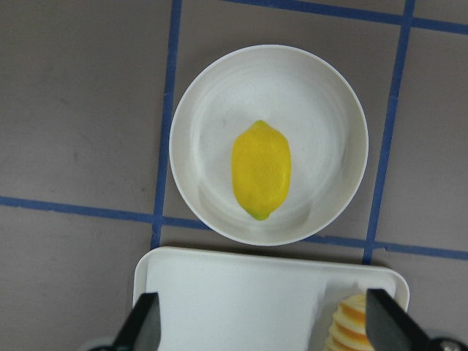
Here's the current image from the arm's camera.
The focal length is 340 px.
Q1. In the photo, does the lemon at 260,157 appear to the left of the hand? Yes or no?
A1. no

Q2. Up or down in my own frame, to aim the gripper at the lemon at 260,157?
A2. up

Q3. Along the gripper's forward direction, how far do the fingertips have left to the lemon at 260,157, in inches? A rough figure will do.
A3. 6 in

